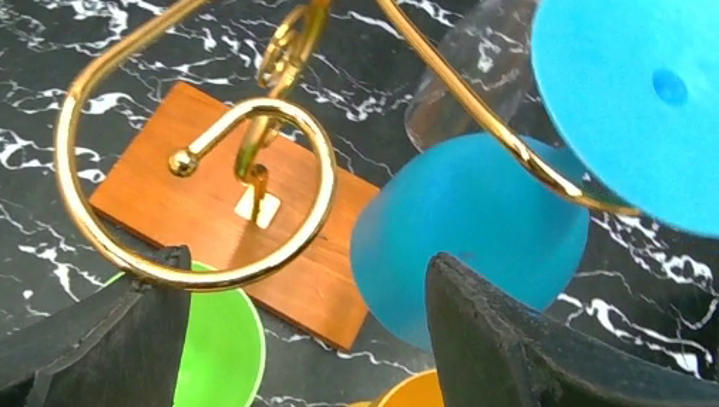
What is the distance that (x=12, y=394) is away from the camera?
0.205 ft

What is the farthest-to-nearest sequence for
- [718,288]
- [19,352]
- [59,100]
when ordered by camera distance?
[718,288]
[59,100]
[19,352]

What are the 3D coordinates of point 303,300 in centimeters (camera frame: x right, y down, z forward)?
(-4.0, 6.9, 43.5)

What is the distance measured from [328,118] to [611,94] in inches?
15.15

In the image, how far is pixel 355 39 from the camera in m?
0.547

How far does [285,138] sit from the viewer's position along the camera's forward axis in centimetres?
47.8

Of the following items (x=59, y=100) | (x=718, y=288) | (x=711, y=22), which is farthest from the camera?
(x=718, y=288)

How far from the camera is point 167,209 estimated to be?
1.428ft

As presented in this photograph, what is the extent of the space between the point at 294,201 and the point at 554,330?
0.371 meters

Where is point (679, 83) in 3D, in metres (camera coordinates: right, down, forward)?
(0.074, -0.028, 0.146)

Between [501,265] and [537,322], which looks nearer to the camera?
[537,322]

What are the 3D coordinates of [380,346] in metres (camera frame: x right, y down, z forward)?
(0.015, 0.104, 0.453)

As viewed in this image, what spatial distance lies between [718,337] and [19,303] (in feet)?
1.751

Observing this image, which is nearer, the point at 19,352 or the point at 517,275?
the point at 19,352

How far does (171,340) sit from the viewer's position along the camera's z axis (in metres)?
0.128

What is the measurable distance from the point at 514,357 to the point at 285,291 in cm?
35.8

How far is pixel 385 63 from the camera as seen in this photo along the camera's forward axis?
1.788 ft

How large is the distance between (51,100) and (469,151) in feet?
1.239

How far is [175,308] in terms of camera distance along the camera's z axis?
132mm

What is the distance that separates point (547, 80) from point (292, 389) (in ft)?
1.124

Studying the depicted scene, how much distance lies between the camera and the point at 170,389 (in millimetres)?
127

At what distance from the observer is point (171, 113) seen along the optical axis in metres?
0.464

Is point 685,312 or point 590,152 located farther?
point 685,312
